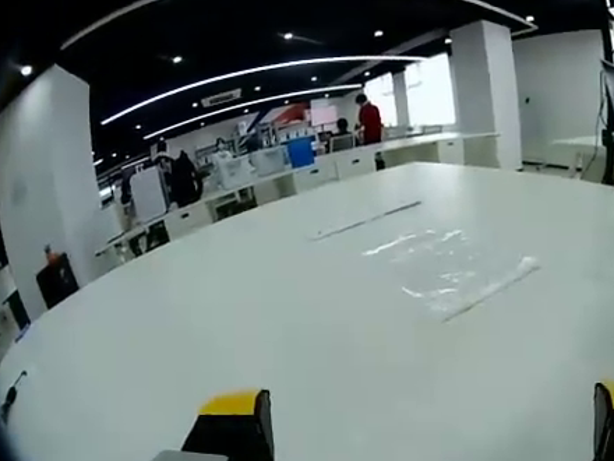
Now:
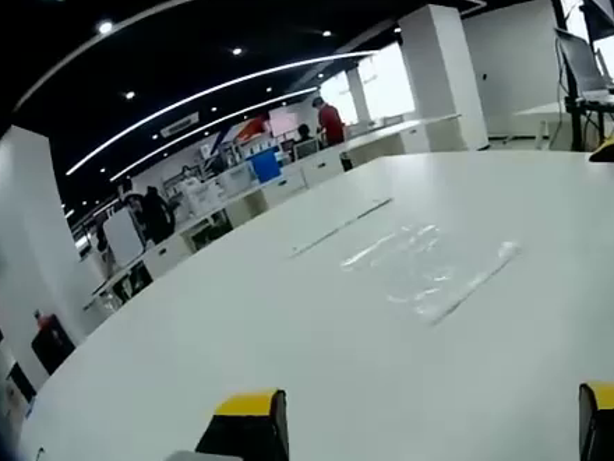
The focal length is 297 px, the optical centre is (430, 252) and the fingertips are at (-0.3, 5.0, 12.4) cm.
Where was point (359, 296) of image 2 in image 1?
[375, 286]
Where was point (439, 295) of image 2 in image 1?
[455, 295]
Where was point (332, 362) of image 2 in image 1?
[337, 347]
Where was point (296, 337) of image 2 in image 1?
[304, 318]
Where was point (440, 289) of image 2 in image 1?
[456, 290]
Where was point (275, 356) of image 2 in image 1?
[278, 338]
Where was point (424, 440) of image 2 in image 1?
[419, 432]
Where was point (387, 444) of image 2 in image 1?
[379, 433]
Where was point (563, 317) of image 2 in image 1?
[570, 334]
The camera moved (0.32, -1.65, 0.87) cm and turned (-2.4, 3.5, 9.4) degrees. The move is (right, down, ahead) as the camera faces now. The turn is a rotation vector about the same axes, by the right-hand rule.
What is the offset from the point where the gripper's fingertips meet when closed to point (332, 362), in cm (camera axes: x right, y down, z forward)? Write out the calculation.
Match in image 1: (337, 347)
Lens distortion: too large to triangulate
Depth ≈ 28.0 cm
Right of the camera ≈ -10.1 cm
Down from the camera ≈ 11.4 cm
Offset = (right, down, depth) - fingertips = (-10.1, 11.4, 28.0) - (-0.3, 5.0, 12.4) = (-9.8, 6.4, 15.6) cm
Between the fingers? no
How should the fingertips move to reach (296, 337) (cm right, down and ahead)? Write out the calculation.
Match in image 1: (304, 318)
Lens distortion: too large to triangulate
Depth ≈ 32.8 cm
Right of the camera ≈ -16.5 cm
Down from the camera ≈ 10.4 cm
Offset = (right, down, depth) - fingertips = (-16.5, 10.4, 32.8) - (-0.3, 5.0, 12.4) = (-16.2, 5.4, 20.4) cm
Between the fingers? no
